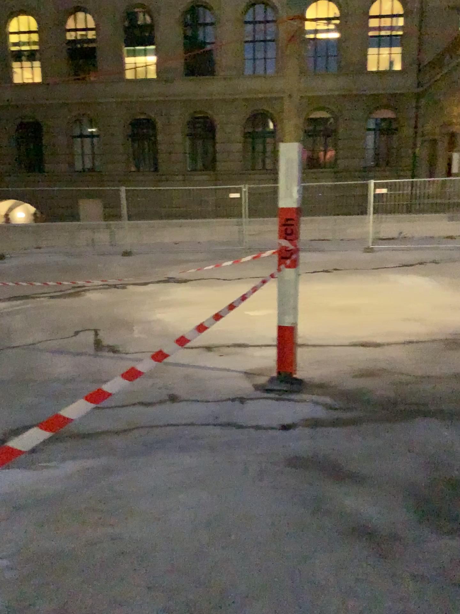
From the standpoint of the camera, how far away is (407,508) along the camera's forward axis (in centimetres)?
258

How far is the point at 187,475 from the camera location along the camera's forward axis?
9.84ft

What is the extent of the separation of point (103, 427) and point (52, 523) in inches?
42.0

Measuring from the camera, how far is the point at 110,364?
490cm

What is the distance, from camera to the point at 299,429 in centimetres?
354

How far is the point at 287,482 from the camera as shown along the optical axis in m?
2.88

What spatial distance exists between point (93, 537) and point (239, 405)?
1726mm

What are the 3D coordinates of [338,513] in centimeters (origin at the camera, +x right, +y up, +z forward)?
(55, -108, 257)

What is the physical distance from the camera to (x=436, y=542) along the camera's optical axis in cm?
233

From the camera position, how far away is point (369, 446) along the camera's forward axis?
3.25m

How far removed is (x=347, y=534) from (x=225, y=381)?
2165mm

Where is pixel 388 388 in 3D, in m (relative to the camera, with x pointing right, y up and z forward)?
(1.32, -0.73, 4.21)

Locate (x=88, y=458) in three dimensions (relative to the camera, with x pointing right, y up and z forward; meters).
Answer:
(-0.89, -1.00, 3.23)

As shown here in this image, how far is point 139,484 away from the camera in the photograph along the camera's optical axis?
292 centimetres

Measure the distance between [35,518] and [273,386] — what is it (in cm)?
220

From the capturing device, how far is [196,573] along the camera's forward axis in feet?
7.22

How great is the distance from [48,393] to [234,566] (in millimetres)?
2673
